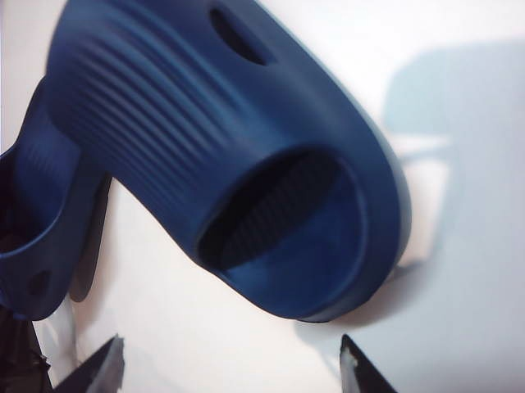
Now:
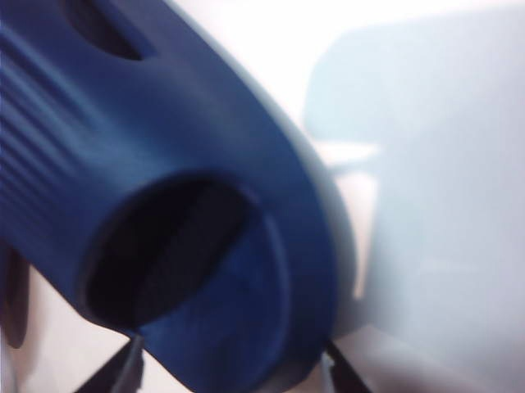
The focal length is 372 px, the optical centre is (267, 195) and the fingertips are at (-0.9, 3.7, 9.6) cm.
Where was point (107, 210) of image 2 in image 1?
[243, 171]
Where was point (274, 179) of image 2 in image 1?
[361, 159]
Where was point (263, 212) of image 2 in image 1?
[353, 179]
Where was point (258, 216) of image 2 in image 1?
[349, 182]
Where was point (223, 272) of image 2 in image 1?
[305, 228]
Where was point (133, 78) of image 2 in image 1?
[263, 78]
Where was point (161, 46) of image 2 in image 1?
[278, 55]
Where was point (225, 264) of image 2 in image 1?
[309, 222]
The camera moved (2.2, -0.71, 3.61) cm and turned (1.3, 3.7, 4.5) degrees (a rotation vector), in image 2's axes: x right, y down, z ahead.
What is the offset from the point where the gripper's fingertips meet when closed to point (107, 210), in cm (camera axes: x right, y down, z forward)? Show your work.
Match in image 1: (243, 171)
Lens distortion: small
Without the rotation = (243, 171) rotated by (-1.3, -3.7, -4.5) degrees = (217, 182)
Parallax in x = 217 − 107 = 110 px
Pixels from centre = 217 − 267 = -50 px
Depth = (focal length × move right − pixels from centre × move ahead) ÷ parallax = (372 × 2.2 − (-50) × 3.61) ÷ 110 = (818.4 − (-180.5)) ÷ 110 = 998.9 ÷ 110 = 9.1 cm
Right of the camera = (x − centre x) × depth ÷ focal length = (107 − 267) × 9.1 ÷ 372 = -3.9 cm
Down from the camera = (y − centre y) × depth ÷ focal length = (210 − 195) × 9.1 ÷ 372 = 0.4 cm
Offset = (right, down, depth) − fingertips = (-3.9, 0.4, 9.1) − (-0.9, 3.7, 9.6) = (-3.0, -3.3, -0.5) cm
Between the fingers? no
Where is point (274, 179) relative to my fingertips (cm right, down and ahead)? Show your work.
Match in image 1: (361, 159)
Lens distortion: small
Without the rotation = (361, 159) rotated by (-1.3, -3.7, -4.5) degrees = (333, 162)
Parallax in x = 333 − 274 = 59 px
Pixels from centre = 333 − 267 = 66 px
Depth = (focal length × move right − pixels from centre × move ahead) ÷ parallax = (372 × 2.2 − 66 × 3.61) ÷ 59 = (818.4 − 238.26) ÷ 59 = 580.14 ÷ 59 = 9.8 cm
Right of the camera = (x − centre x) × depth ÷ focal length = (274 − 267) × 9.8 ÷ 372 = 0.2 cm
Down from the camera = (y − centre y) × depth ÷ focal length = (179 − 195) × 9.8 ÷ 372 = -0.4 cm
Offset = (right, down, depth) − fingertips = (0.2, -0.4, 9.8) − (-0.9, 3.7, 9.6) = (1.1, -4.1, 0.2) cm
Between the fingers? no
